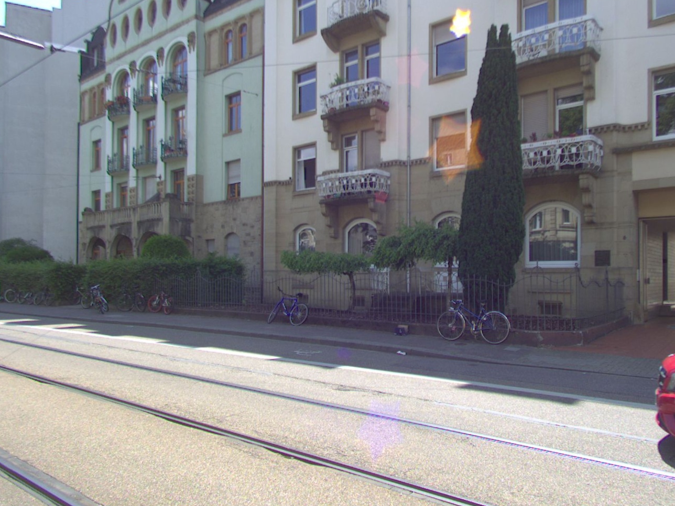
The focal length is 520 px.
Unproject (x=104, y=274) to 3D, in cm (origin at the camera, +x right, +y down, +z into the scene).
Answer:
(-1009, 89, 2301)

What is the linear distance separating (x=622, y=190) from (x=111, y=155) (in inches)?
1203

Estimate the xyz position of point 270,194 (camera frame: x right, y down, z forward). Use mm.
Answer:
(-3185, -2729, 25072)

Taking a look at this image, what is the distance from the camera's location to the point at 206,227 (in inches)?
1124

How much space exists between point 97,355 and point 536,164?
1349 centimetres

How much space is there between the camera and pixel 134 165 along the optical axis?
32569mm

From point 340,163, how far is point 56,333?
12.4m

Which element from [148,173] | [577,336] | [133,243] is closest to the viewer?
[577,336]

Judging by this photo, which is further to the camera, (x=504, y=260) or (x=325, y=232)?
(x=325, y=232)

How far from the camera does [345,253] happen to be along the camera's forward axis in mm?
19292

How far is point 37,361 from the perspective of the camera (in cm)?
925

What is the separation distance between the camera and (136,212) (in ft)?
96.4

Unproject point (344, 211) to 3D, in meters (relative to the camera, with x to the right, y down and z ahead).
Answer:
(0.32, -1.70, 21.91)

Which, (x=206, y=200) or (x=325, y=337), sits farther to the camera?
(x=206, y=200)

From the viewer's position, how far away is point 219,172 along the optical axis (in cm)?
2794

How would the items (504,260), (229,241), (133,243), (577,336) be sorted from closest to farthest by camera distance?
1. (577,336)
2. (504,260)
3. (229,241)
4. (133,243)

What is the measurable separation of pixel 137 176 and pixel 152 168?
1.70 m

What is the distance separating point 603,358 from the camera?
31.6ft

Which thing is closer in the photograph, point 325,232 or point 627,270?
point 627,270

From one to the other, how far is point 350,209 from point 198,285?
678cm

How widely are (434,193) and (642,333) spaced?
891cm

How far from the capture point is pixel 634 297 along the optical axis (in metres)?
14.9

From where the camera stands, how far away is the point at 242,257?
2650 cm
